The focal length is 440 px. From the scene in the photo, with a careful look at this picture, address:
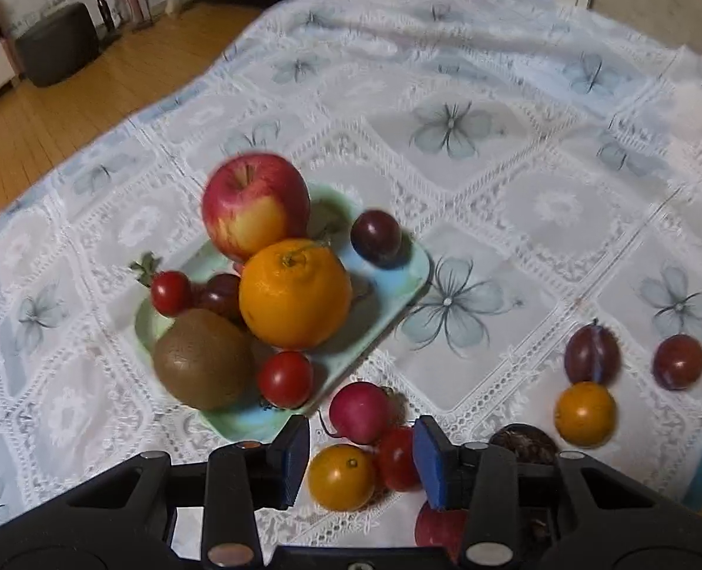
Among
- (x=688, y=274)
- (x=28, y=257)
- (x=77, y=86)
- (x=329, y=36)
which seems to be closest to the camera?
(x=688, y=274)

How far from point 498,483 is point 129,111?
1.581 meters

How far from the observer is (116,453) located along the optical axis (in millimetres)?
244

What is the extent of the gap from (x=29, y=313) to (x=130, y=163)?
7.34 inches

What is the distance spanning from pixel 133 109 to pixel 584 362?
152.9 centimetres

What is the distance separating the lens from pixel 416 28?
0.508 metres

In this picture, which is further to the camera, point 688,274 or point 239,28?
point 239,28

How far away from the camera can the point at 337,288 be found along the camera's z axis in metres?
0.255

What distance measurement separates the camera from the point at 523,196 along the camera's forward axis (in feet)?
1.105

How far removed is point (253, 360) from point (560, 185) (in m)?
0.286

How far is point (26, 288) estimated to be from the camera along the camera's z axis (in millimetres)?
354

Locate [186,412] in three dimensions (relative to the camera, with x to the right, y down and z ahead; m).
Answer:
(-0.105, 0.079, 0.256)

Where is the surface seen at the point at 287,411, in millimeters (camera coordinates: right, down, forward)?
(-39, 76, 256)

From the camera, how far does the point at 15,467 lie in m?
0.253

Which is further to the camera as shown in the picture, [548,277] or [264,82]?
[264,82]

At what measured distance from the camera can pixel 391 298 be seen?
11.81 inches

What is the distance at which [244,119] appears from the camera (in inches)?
17.28

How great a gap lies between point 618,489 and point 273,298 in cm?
19.9

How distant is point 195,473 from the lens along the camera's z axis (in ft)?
0.300

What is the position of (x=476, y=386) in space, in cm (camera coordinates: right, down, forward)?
(7.7, 6.1, 25.4)

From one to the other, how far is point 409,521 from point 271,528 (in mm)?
77

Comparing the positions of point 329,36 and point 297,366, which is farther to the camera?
point 329,36

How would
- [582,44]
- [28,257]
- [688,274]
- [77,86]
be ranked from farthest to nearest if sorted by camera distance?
[77,86], [582,44], [28,257], [688,274]
